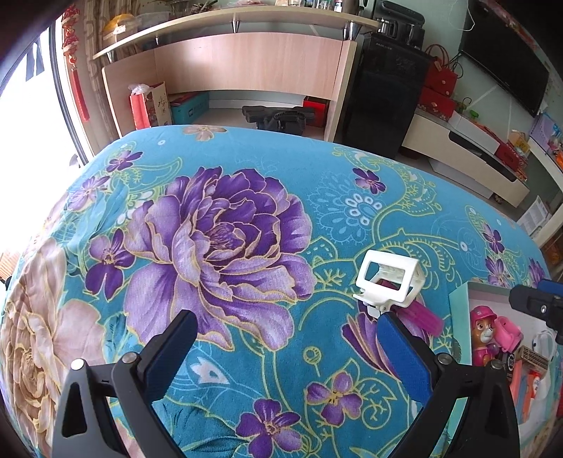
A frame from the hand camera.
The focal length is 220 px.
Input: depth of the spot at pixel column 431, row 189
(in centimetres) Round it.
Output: 27 centimeters
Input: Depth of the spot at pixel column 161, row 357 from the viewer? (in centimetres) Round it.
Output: 7 centimeters
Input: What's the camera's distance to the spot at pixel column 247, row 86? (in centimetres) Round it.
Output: 104 centimeters
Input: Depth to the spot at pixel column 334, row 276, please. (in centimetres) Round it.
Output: 18 centimeters
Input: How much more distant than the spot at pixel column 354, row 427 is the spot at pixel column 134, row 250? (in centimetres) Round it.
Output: 6 centimeters
